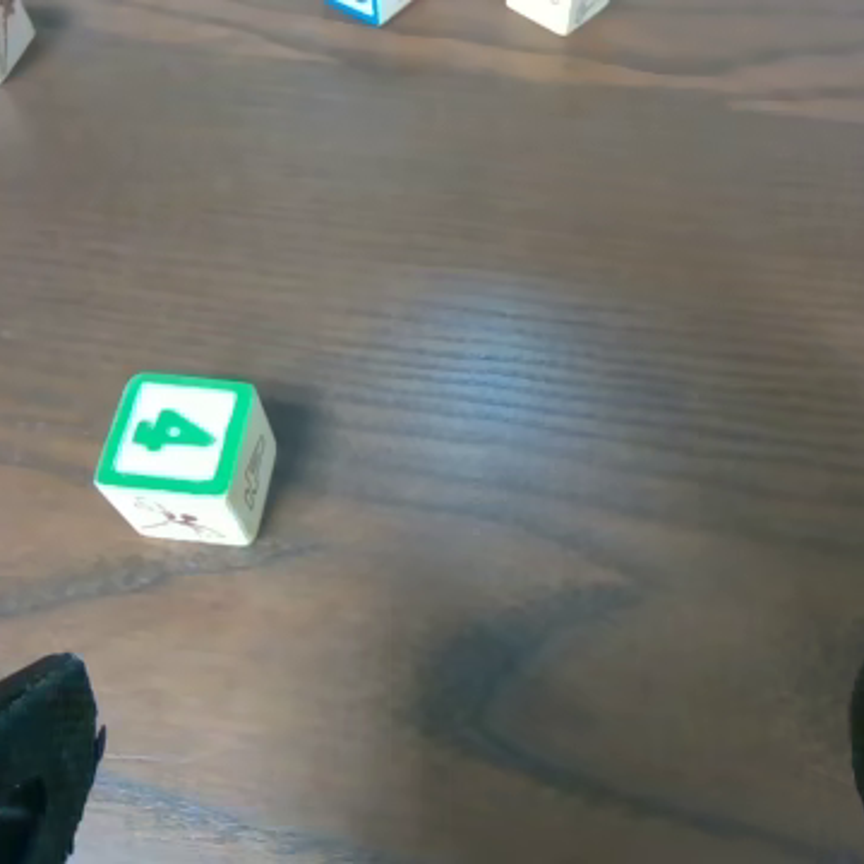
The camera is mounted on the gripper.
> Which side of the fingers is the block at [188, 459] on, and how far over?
left by 6.0 cm
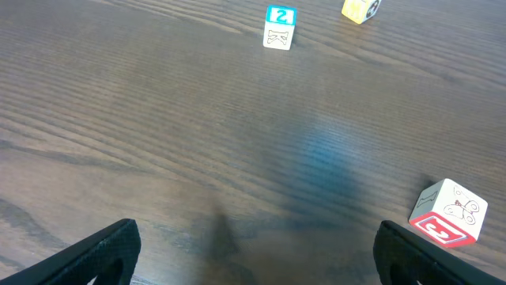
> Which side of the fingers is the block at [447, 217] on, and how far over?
right by 12.3 cm
